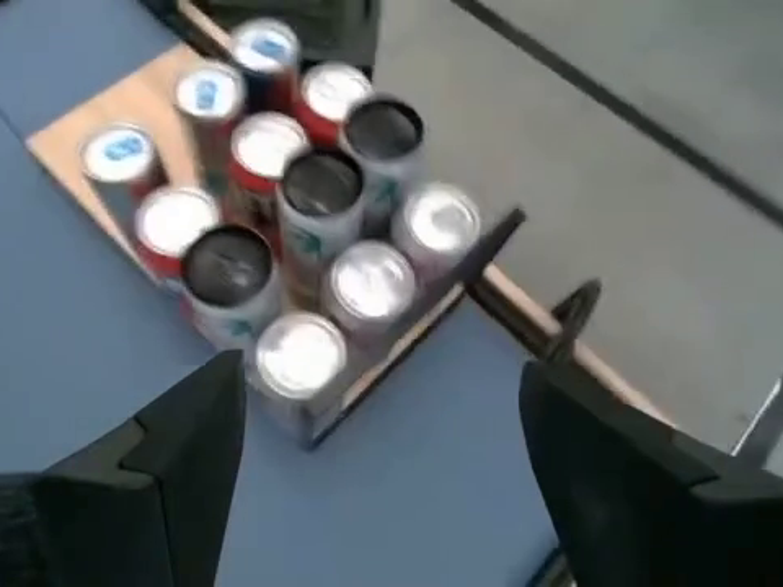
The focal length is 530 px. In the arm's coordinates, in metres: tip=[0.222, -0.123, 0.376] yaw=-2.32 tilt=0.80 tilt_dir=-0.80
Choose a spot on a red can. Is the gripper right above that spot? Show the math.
Red can: at (178, 212)
Going straight down, the gripper lands at: (327, 507)
Error right in the picture ≈ -0.111 m
Error up in the picture ≈ 0.178 m
Picture right, in the arm's axes = (cos(yaw), sin(yaw)) = (cos(-2.32), sin(-2.32)) = (-0.681, -0.732)
Picture up, in the arm's axes = (-sin(yaw), cos(yaw)) = (0.732, -0.681)
Move = error right × picture right + error up × picture up = -0.111 × (-0.681, -0.732) + 0.178 × (0.732, -0.681) = (0.206, -0.040) m
Goal = tip + move = (0.222, -0.123) + (0.206, -0.040) = (0.428, -0.163) m
Distance to move = √(0.206² + (-0.040)²) = 0.210 m
Lined up (within 0.02 m)? 0.210 ≥ 0.02, so no
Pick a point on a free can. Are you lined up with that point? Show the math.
Free can: at (436, 229)
Going straight down, the gripper lands at: (327, 507)
Error right in the picture ≈ 0.068 m
Error up in the picture ≈ 0.172 m
Picture right, in the arm's axes = (cos(yaw), sin(yaw)) = (cos(-2.32), sin(-2.32)) = (-0.681, -0.732)
Picture up, in the arm's axes = (-sin(yaw), cos(yaw)) = (0.732, -0.681)
Move = error right × picture right + error up × picture up = 0.068 × (-0.681, -0.732) + 0.172 × (0.732, -0.681) = (0.080, -0.167) m
Goal = tip + move = (0.222, -0.123) + (0.080, -0.167) = (0.302, -0.290) m
Distance to move = √(0.080² + (-0.167)²) = 0.185 m
Lined up (within 0.02 m)? 0.185 ≥ 0.02, so no
